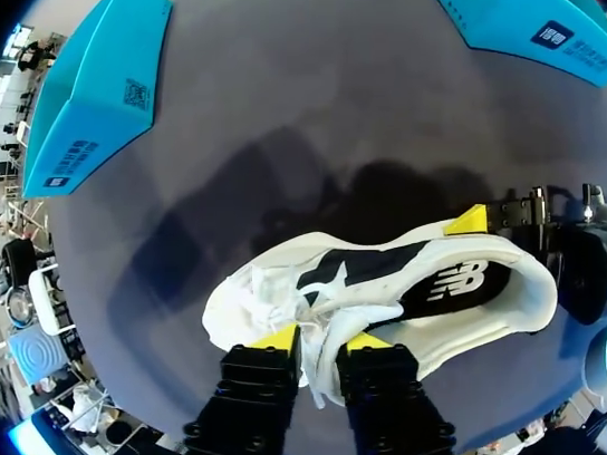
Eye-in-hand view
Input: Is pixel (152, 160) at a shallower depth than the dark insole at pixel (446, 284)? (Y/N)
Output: N
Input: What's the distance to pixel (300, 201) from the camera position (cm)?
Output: 22.0 centimeters
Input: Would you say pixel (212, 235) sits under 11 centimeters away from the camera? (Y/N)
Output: N
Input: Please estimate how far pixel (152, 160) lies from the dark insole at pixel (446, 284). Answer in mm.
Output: 359 millimeters
